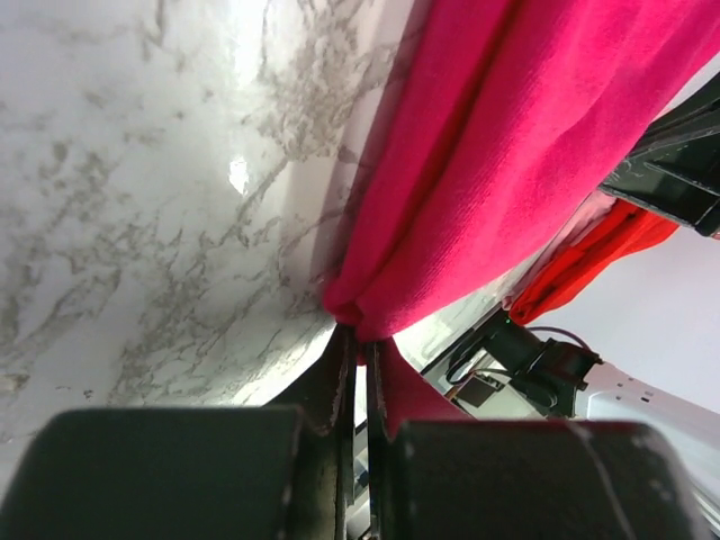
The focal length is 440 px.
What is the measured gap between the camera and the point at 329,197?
9.3 centimetres

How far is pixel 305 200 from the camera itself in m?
0.09

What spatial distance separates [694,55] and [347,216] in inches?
5.40

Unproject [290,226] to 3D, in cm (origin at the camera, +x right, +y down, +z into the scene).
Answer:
(-1.5, -0.9, 9.0)

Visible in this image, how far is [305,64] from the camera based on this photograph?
0.06 metres

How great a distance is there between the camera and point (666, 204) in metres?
0.27

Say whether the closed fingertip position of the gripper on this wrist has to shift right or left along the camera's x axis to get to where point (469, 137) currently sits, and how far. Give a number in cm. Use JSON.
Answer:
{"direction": "right", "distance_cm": 2.3}

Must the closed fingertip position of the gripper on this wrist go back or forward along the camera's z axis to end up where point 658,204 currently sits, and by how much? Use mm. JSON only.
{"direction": "forward", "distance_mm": 121}

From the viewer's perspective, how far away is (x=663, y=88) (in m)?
0.15

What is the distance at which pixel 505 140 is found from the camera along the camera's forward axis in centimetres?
9.0

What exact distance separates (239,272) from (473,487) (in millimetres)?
68

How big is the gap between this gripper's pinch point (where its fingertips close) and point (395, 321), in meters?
0.03

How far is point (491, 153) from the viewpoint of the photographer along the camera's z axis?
91 millimetres

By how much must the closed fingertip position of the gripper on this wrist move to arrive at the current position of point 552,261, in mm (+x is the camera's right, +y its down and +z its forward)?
(213, -30, 349)

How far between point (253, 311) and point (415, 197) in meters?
0.05

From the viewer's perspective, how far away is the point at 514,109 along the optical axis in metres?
0.09

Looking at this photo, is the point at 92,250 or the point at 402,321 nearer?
the point at 92,250

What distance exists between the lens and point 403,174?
0.10 meters

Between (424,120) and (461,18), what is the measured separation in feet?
0.06

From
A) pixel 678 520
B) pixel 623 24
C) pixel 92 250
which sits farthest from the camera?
pixel 623 24

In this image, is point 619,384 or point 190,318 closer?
point 190,318

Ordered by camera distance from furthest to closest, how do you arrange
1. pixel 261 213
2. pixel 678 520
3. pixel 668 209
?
pixel 668 209 → pixel 261 213 → pixel 678 520

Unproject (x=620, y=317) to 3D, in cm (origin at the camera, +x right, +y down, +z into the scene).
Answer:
(46.0, 8.3, 79.2)

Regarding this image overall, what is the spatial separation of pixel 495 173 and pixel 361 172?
0.03 metres

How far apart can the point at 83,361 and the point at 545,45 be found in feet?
0.32

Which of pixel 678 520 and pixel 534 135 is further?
pixel 534 135

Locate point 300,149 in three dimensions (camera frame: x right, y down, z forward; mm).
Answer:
(-11, -21, 76)
